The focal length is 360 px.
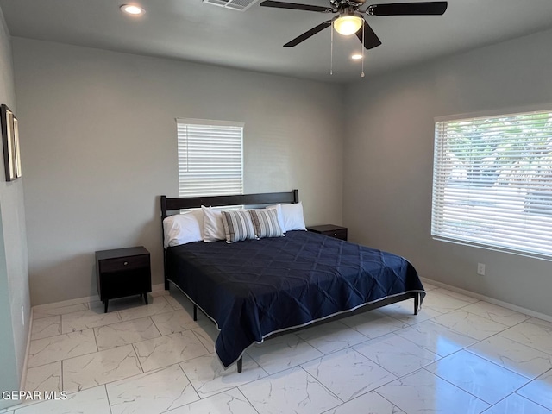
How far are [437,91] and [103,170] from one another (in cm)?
396

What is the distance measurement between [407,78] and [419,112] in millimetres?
500

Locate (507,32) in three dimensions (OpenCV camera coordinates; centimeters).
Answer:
(217, -164, 334)

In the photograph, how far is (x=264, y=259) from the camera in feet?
11.4

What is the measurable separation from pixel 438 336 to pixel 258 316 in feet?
5.58

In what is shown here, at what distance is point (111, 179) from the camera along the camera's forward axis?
3.97 metres

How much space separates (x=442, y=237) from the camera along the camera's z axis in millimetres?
4359

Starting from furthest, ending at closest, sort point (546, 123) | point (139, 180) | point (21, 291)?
point (139, 180) → point (546, 123) → point (21, 291)

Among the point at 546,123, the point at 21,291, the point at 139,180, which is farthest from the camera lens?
the point at 139,180

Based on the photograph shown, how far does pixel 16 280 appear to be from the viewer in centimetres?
263

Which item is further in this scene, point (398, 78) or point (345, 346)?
point (398, 78)

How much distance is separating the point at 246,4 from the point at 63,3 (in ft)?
4.64

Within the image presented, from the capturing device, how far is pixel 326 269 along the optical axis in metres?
3.15

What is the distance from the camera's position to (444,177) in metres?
4.29

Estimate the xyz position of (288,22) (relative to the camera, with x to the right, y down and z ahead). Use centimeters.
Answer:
(11, -158, 306)

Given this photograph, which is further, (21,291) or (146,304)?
(146,304)

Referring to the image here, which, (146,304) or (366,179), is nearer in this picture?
(146,304)

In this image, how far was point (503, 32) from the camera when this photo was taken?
334cm

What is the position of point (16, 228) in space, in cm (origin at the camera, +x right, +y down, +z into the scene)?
(-207, 18, 285)

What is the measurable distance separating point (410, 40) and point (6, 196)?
12.2ft

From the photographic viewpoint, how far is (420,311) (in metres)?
3.69

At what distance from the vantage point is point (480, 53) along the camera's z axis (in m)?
3.80

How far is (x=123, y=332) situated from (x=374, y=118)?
414 centimetres
